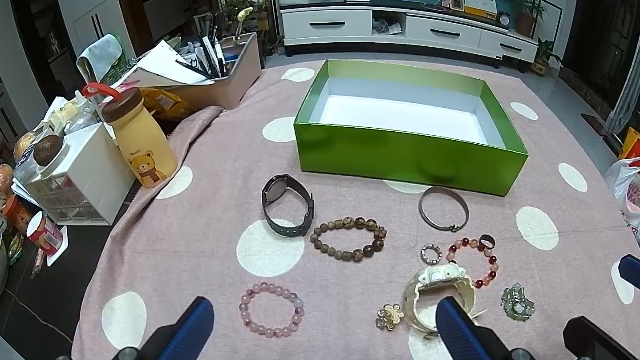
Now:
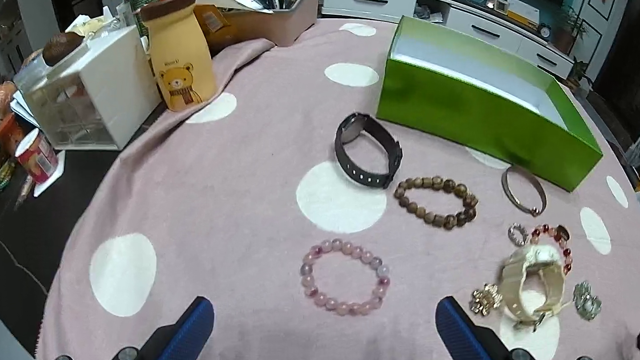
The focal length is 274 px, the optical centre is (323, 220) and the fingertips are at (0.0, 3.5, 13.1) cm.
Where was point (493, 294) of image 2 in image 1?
[392, 313]
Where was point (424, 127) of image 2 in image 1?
[343, 171]
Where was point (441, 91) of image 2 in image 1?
[348, 141]
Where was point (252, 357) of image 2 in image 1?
out of view
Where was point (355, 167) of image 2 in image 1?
[275, 224]
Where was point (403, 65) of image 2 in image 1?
[310, 126]
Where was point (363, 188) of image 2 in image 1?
[286, 238]
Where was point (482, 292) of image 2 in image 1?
[383, 311]
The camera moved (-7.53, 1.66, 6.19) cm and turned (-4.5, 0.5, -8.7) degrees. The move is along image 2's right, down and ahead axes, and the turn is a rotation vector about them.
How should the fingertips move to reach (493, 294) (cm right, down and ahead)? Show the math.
In image 1: (392, 313)
Lens distortion: too large to triangulate
Depth ≈ 16.3 cm
Right of the camera ≈ 12.2 cm
Down from the camera ≈ 5.3 cm
Offset = (right, down, depth) - fingertips = (12.2, 5.3, 16.3) - (0.0, 3.5, 13.1) = (12.2, 1.8, 3.2) cm
Between the fingers? no
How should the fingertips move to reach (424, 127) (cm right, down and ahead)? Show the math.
In image 1: (343, 171)
Lens distortion: too large to triangulate
Depth ≈ 26.3 cm
Right of the camera ≈ 10.7 cm
Down from the camera ≈ -9.7 cm
Offset = (right, down, depth) - fingertips = (10.7, -9.7, 26.3) - (0.0, 3.5, 13.1) = (10.7, -13.2, 13.2) cm
Between the fingers? no
